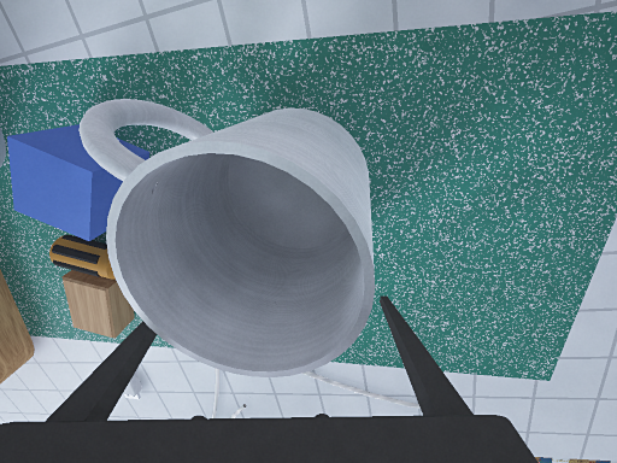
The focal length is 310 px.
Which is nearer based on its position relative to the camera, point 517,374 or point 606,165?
point 606,165

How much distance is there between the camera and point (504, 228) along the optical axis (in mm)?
173

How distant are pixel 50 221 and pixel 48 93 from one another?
78 millimetres

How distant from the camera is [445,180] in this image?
6.58 inches

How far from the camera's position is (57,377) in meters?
0.312

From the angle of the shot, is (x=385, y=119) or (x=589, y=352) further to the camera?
(x=589, y=352)

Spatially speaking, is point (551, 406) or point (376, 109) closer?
point (376, 109)

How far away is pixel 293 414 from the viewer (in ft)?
0.911

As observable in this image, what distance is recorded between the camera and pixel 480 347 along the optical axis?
0.697ft

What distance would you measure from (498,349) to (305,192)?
16.9 cm

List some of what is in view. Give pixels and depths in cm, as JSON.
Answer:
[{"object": "block", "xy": [63, 181], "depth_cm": 15.2}, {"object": "mug", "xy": [241, 235], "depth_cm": 18.3}, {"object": "plug", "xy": [133, 388], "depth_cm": 28.3}, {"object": "screwdriver", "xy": [81, 256], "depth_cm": 20.5}]

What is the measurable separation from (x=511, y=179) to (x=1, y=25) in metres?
0.285

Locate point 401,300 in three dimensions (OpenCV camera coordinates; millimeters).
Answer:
(62, 46, 206)

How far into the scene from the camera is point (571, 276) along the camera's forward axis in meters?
0.180

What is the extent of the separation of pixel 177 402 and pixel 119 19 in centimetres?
30.7

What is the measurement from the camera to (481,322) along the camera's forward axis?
8.00 inches

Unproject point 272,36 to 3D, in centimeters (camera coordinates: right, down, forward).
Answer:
(-1.7, -9.4, 15.0)

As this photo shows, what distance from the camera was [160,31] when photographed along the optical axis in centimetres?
15.7
